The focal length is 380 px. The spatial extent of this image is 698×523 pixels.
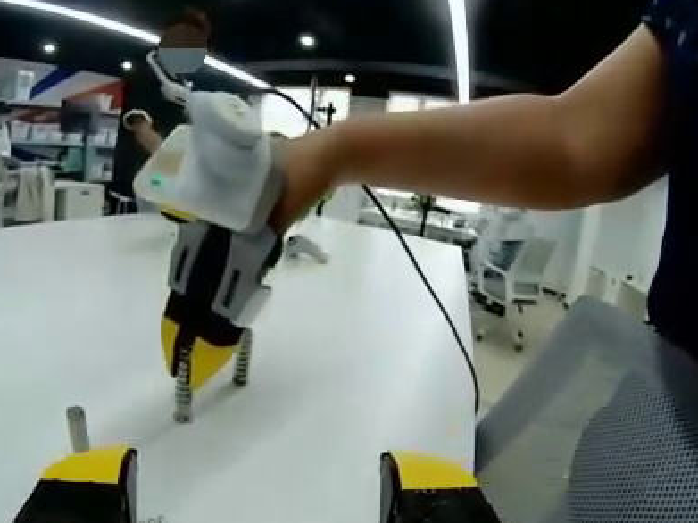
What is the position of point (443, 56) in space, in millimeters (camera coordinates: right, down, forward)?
(1262, -2462, 4036)

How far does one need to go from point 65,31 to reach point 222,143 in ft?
18.077

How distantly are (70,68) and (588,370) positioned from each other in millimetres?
5984

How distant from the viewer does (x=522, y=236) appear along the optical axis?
3063 mm

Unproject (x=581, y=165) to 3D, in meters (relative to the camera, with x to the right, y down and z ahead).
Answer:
(0.187, -0.075, 0.251)

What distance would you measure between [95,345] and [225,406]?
0.176 meters

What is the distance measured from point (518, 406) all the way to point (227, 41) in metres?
5.165

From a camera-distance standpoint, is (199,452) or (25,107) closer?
(199,452)

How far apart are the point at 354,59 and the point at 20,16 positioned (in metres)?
4.474

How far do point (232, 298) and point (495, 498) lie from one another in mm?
279

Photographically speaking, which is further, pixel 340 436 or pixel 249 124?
pixel 340 436

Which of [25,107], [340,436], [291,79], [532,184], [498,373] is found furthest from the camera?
[291,79]

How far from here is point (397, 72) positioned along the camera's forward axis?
182.09 inches

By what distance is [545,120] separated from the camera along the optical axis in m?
0.250

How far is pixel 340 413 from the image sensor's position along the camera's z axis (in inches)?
12.97

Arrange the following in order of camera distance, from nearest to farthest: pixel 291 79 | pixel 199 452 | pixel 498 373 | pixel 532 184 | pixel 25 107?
1. pixel 199 452
2. pixel 532 184
3. pixel 498 373
4. pixel 25 107
5. pixel 291 79

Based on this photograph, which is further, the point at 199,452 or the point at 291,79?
the point at 291,79

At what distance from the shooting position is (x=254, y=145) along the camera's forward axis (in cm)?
19.1

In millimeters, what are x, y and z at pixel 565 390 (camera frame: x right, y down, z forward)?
(200, 108, 286)

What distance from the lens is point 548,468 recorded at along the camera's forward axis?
0.247 metres

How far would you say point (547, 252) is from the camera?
297.4 centimetres

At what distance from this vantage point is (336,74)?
4.957 meters

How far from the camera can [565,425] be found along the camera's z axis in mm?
263
